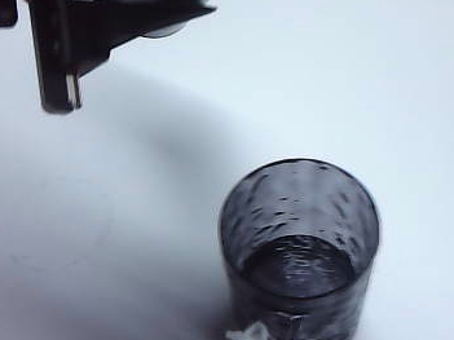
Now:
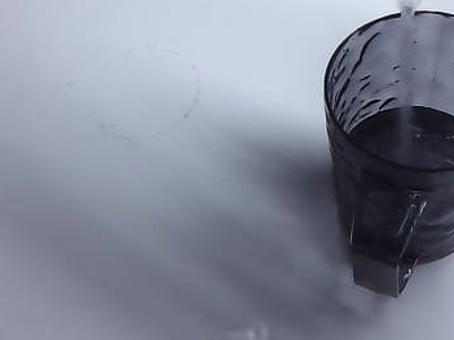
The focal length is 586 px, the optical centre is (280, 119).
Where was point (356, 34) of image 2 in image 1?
[246, 179]
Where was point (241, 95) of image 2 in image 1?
[150, 221]
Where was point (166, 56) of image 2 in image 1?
[79, 186]
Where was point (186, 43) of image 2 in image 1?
[98, 173]
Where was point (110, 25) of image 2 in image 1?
[25, 157]
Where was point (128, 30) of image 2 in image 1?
[42, 162]
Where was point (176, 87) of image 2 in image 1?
[89, 216]
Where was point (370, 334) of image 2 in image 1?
out of view
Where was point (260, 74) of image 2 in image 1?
[167, 200]
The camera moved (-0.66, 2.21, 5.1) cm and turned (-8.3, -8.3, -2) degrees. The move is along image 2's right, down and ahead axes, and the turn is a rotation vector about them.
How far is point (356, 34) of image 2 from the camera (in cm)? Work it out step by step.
Same point in image 1: (246, 179)
Lens distortion: small
Without the rotation = (246, 179) rotated by (8.3, 8.3, 2) degrees = (331, 94)
Disparity in y = 94 - 34 = 60 px
Pixels from centre = 94 - 119 = -25 px
Depth = (focal length * move down - pixels from centre * move ahead) / disparity = (586 * 2.21 - (-25) * 5.1) / 60 = (1295.06 - (-127.5)) / 60 = 1422.56 / 60 = 23.7 cm
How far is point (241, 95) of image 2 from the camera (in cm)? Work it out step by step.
Same point in image 1: (150, 221)
Lens distortion: small
Without the rotation = (150, 221) rotated by (8.3, 8.3, 2) degrees = (236, 131)
Disparity in y = 131 - 95 = 36 px
Pixels from centre = 131 - 119 = 12 px
Depth = (focal length * move down - pixels from centre * move ahead) / disparity = (586 * 2.21 - 12 * 5.1) / 36 = (1295.06 - 61.2) / 36 = 1233.86 / 36 = 34.3 cm
